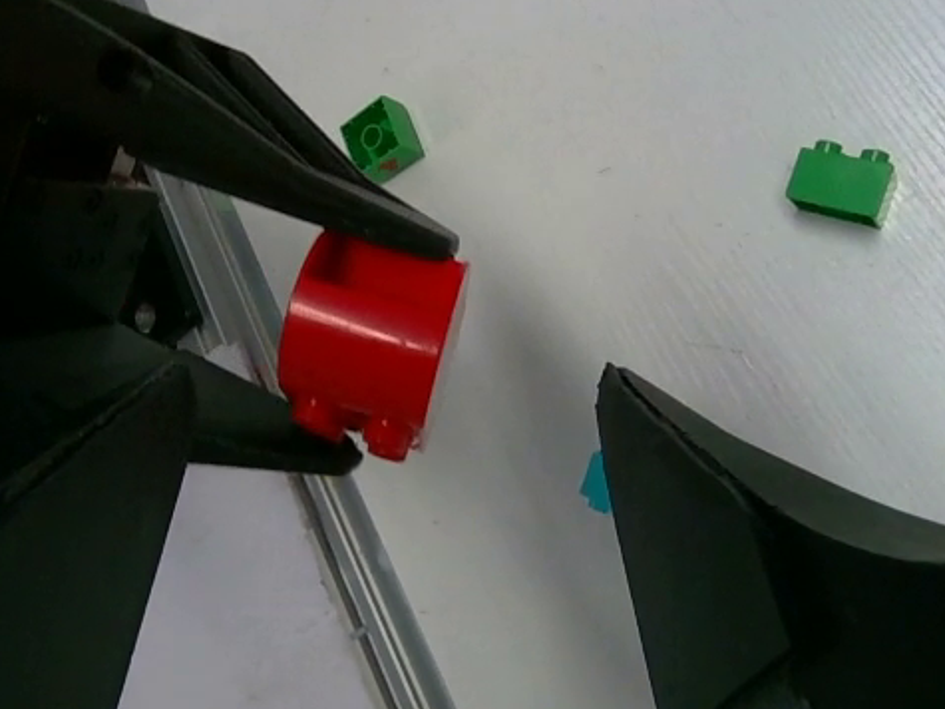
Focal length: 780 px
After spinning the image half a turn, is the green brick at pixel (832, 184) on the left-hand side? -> yes
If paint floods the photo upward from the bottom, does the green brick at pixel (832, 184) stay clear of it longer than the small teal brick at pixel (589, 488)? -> yes
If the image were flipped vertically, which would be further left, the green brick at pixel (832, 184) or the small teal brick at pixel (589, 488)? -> the small teal brick
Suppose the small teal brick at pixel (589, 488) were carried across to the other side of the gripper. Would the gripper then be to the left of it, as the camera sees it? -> no
